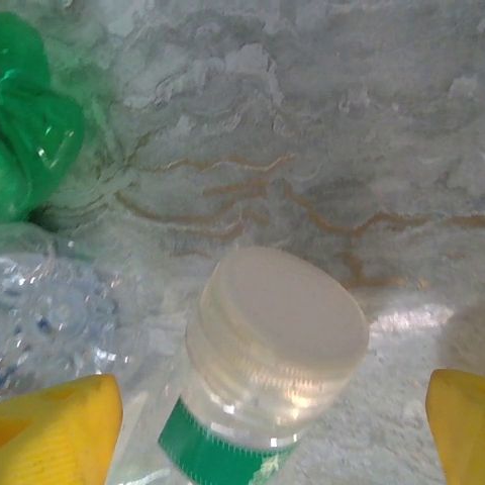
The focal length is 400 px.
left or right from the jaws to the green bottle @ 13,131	Left.
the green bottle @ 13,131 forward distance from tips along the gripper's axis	3.4 centimetres.
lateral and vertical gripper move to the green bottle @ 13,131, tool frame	6.7 centimetres to the left, then 5.5 centimetres up.
